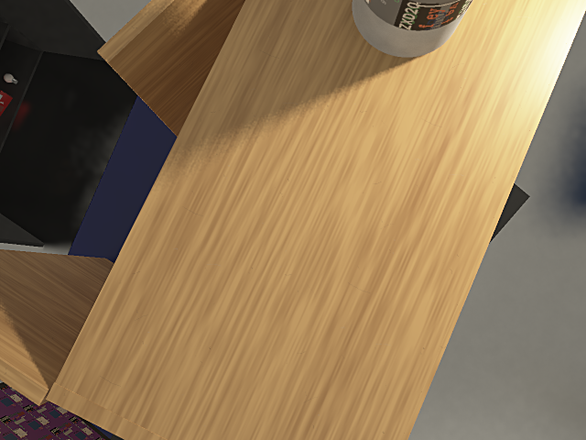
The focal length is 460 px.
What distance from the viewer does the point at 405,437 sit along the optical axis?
331 millimetres

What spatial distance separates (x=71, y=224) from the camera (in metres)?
1.554

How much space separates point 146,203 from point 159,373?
129 millimetres

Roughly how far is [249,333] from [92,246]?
0.665m

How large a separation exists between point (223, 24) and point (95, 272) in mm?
472

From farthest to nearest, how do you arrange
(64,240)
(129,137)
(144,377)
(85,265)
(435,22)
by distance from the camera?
(64,240)
(129,137)
(85,265)
(144,377)
(435,22)

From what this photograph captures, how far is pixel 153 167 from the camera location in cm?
91.7

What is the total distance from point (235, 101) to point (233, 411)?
0.779 ft

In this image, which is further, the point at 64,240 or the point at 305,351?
the point at 64,240

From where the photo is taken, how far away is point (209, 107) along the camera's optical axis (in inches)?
14.42

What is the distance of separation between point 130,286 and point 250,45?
0.214m

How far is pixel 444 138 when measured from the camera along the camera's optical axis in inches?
14.06

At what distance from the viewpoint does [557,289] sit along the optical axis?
1.477 metres

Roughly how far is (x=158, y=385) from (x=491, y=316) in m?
1.364

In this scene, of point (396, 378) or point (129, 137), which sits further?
point (129, 137)

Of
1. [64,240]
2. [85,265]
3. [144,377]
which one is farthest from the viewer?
[64,240]

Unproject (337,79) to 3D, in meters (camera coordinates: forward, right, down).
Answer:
(0.366, 0.036, -0.112)

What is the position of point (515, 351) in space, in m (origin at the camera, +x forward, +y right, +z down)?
(1.458, 0.707, 0.419)

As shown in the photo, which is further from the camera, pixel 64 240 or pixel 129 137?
pixel 64 240

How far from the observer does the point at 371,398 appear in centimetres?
33.6

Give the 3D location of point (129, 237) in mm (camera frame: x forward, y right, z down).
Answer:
(356, -127, 14)

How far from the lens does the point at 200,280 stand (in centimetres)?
35.0

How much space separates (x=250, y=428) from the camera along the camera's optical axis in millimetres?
336
